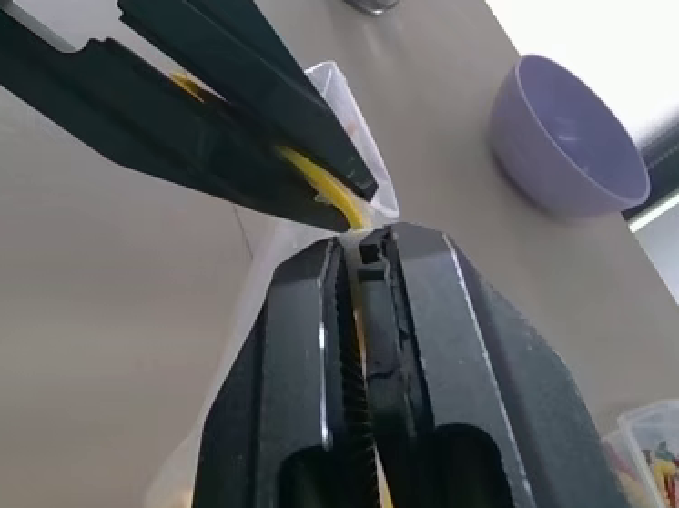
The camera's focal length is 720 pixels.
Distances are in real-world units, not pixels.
Estimate the distance that separates point (477, 159) and point (486, 237). No need to be exact. Answer: 3in
Can you tell me whether point (574, 181) or point (501, 457) is closer to the camera? Answer: Point (501, 457)
In this picture, how far from the camera is point (665, 499)? No need to be exact. Answer: 17in
what is distance of point (477, 159) to the camera
No need to be exact. Answer: 21in
